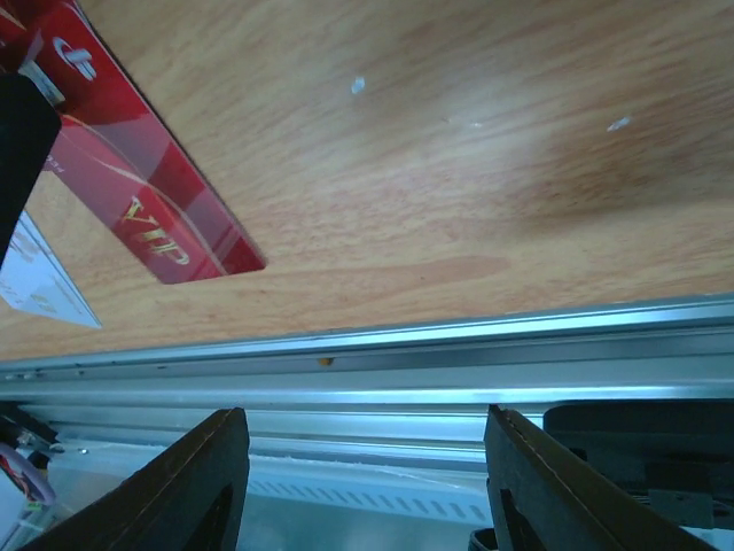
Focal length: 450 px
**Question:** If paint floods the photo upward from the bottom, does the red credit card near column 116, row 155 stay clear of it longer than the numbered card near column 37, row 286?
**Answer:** yes

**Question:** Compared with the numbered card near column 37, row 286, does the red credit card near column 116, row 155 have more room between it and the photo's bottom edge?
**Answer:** yes

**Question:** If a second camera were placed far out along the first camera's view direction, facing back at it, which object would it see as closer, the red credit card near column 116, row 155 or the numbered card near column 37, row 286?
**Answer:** the numbered card

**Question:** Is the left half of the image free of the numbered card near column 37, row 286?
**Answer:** no

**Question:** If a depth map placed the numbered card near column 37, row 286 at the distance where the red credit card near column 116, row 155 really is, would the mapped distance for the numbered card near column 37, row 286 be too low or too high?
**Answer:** too low

